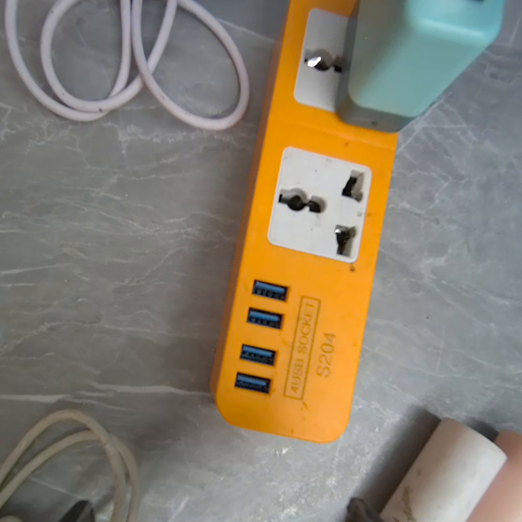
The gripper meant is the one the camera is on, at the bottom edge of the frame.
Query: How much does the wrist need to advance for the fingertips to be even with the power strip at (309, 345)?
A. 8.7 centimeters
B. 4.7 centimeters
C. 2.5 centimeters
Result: B
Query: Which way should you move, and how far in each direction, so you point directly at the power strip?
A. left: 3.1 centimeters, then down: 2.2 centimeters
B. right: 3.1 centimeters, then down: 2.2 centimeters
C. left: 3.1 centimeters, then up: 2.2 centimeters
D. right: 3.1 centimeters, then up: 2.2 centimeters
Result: D
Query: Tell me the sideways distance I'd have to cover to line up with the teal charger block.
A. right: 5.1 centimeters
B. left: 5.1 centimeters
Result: A
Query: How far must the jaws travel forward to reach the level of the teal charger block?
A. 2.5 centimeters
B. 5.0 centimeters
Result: B
